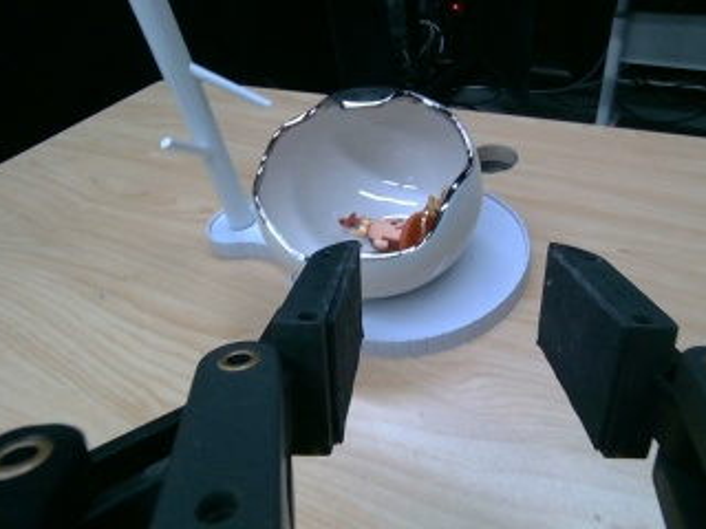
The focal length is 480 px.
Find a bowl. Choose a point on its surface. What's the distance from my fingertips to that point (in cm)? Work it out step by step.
Where the fingertips would meet: at (451, 292), depth ≈ 11.2 cm
Bowl: at (367, 175), depth ≈ 34.6 cm
Forward = object depth - fingertip depth = 34.6 - 11.2 = 23.4 cm
Right of the fingertips ≈ -4.2 cm
Down from the fingertips ≈ -7.1 cm
Distance = √(forward² + right² + down²) = √(23.4² + (-4.2)² + (-7.1)²) = 24.8 cm
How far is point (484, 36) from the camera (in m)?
1.747
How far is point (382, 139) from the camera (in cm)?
33.3
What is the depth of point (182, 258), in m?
0.385
